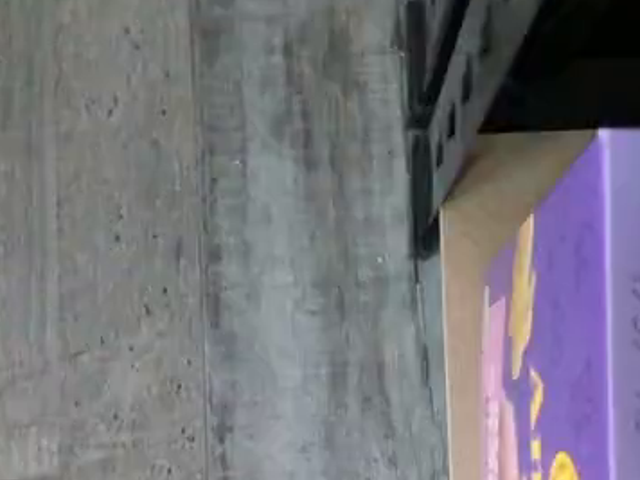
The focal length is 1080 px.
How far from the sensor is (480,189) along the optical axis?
0.368 metres

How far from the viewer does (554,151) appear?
0.370m

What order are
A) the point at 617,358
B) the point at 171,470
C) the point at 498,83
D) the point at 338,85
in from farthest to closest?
the point at 338,85 > the point at 171,470 > the point at 498,83 > the point at 617,358

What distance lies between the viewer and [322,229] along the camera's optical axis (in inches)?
17.40

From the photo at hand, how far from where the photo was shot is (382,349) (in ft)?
1.423

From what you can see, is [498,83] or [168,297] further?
[168,297]

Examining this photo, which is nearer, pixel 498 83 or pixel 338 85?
pixel 498 83

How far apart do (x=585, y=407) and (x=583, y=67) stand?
0.165 metres

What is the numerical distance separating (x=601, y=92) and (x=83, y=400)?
0.230 meters

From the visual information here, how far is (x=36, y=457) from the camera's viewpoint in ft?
1.394

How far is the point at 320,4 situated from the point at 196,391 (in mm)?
167

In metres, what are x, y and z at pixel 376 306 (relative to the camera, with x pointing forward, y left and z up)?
(0.437, -0.023, -0.027)

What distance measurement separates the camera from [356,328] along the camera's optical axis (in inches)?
17.13

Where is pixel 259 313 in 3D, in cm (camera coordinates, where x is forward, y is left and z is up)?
(43.6, 2.4, -3.0)

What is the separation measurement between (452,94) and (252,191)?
144 mm

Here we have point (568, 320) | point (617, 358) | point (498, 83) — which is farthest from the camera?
point (498, 83)

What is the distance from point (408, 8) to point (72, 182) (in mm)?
151

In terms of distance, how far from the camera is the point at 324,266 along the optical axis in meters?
0.439

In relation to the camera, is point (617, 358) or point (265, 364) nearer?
point (617, 358)

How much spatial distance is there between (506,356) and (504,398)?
0.42 inches

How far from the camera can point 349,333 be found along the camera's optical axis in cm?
43.5

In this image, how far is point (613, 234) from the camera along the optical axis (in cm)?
16.4

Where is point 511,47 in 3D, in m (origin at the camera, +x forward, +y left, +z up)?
(0.214, -0.038, 0.038)
